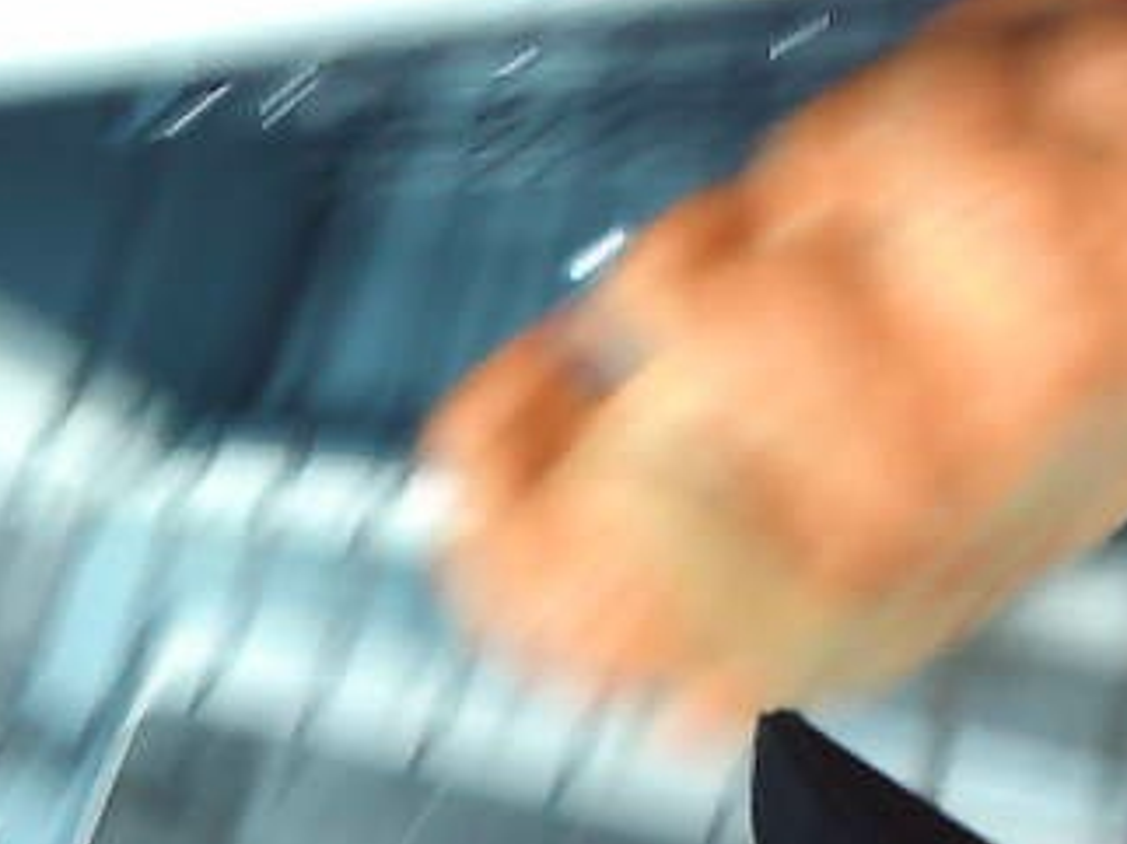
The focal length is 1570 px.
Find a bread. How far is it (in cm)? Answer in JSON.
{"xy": [915, 379], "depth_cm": 15.4}
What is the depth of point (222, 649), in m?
0.360
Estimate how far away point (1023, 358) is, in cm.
14.9
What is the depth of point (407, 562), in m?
0.311
